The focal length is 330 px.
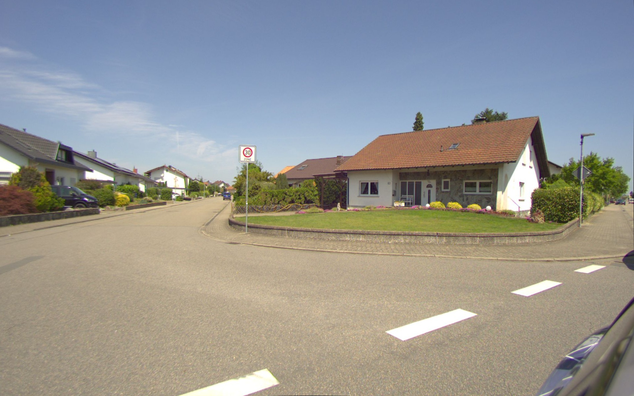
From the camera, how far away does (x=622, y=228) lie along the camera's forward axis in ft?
55.3

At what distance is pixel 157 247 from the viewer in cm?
930

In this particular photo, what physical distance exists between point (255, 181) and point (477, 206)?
32.0 m

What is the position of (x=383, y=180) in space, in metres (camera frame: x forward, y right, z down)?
(27.60, 5.98, -1.13)

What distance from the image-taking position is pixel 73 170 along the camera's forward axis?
126 ft

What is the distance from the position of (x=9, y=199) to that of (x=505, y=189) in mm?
27274

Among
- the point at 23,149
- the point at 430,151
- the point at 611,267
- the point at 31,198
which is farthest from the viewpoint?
the point at 23,149

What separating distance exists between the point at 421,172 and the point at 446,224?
1132 centimetres

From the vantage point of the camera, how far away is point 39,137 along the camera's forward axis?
1289 inches

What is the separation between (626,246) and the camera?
1070 cm

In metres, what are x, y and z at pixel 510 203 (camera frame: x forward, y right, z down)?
(22.21, 13.38, 0.58)

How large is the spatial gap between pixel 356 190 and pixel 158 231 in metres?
19.1

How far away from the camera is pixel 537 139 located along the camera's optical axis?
2815 cm

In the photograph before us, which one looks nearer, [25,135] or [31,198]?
[31,198]

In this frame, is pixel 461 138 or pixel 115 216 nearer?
pixel 115 216

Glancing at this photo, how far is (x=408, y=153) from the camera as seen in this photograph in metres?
27.5

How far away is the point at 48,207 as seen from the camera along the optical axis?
18798mm

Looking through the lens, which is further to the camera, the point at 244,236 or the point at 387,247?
the point at 244,236

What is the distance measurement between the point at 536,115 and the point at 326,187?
18.7 meters

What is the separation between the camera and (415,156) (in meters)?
26.5

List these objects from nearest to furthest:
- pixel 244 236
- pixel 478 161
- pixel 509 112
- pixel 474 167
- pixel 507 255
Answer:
pixel 507 255
pixel 244 236
pixel 478 161
pixel 474 167
pixel 509 112

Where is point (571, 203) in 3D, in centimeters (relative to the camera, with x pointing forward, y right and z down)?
(1934, 1525, 51)

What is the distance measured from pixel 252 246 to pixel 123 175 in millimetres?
54204
